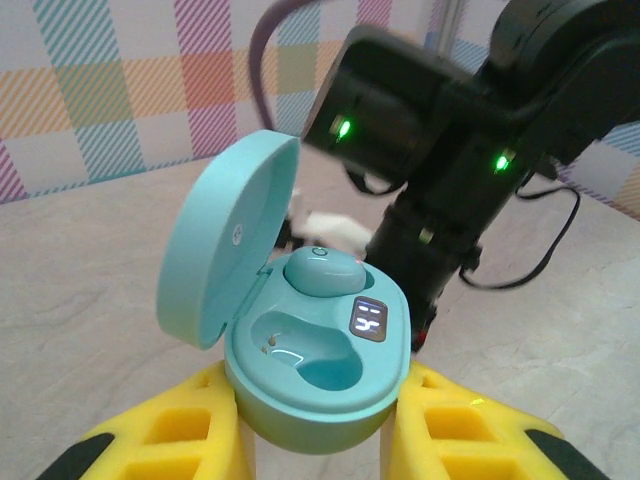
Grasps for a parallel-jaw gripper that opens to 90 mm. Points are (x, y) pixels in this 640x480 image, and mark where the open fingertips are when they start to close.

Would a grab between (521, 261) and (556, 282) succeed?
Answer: Yes

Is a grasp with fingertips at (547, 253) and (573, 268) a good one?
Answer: No

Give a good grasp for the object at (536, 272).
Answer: [[524, 268], [545, 282]]

